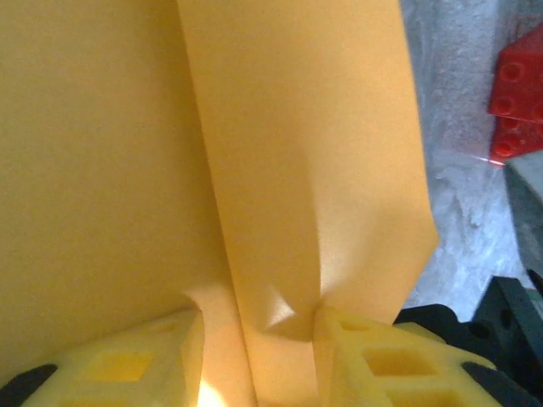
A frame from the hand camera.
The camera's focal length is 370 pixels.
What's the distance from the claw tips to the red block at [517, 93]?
It measures 16.7 centimetres.
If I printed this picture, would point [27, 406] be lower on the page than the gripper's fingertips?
Yes.
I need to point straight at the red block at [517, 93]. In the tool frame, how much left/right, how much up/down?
Go 12.3 centimetres to the right and 4.1 centimetres up.
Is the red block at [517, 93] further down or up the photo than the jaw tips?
The red block at [517, 93] is further up in the photo.
